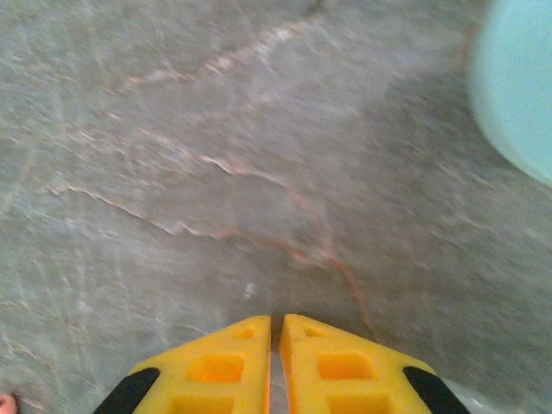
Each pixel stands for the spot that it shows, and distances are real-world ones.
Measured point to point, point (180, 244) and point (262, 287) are 28 mm apart.
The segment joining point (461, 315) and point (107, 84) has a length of 112 mm.
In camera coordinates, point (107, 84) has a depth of 98 mm.
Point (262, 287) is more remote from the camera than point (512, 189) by 26 mm.
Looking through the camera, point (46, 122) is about 111 mm away.
